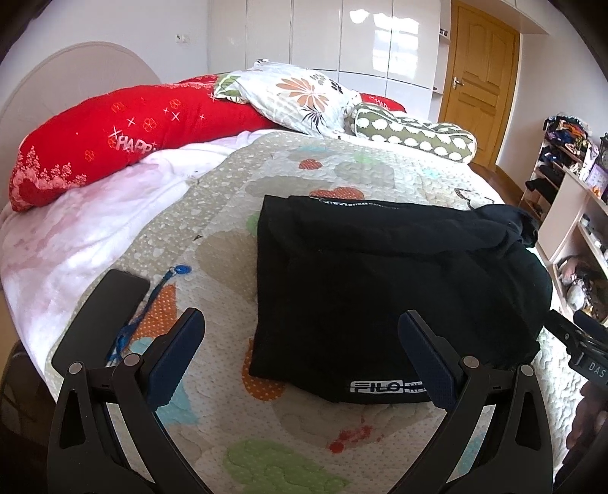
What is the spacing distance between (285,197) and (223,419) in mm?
319

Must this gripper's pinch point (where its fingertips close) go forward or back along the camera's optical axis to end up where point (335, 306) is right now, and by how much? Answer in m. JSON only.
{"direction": "forward", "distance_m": 0.071}

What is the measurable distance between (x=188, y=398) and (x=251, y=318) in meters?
0.098

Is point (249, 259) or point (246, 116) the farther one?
point (246, 116)

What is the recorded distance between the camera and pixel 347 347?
174 mm

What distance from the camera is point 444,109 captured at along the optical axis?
6.522ft

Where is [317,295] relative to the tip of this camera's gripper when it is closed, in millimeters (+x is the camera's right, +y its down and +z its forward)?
(15, 9, 79)

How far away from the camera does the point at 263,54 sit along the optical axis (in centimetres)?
155.9

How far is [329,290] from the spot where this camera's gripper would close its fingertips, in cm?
8.8

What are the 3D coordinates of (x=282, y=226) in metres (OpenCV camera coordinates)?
(-0.023, -0.026, 0.287)

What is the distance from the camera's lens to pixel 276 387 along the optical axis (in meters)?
0.162

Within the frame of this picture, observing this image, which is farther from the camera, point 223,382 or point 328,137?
point 328,137

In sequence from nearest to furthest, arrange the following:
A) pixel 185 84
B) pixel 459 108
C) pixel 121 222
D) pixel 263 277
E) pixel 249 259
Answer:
pixel 263 277 → pixel 249 259 → pixel 121 222 → pixel 185 84 → pixel 459 108

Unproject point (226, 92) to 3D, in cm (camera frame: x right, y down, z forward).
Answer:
(-21.6, -44.8, 54.6)

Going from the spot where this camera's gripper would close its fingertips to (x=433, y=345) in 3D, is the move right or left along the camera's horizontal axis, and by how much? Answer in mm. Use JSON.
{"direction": "right", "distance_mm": 51}

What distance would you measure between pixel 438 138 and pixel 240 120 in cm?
59.2

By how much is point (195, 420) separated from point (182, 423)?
1.2 cm

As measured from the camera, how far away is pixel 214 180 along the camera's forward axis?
410 mm

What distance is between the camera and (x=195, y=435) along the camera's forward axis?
0.125 m

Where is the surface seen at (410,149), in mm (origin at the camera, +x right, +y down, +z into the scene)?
(320, -288, 587)

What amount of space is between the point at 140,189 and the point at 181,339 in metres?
0.484

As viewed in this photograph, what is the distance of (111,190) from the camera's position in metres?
0.420

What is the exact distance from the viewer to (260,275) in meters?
0.239

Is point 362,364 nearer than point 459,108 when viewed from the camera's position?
Yes

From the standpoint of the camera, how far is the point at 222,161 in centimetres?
46.4

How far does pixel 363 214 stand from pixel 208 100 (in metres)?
0.563

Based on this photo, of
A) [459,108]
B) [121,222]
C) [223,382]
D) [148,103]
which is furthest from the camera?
[459,108]
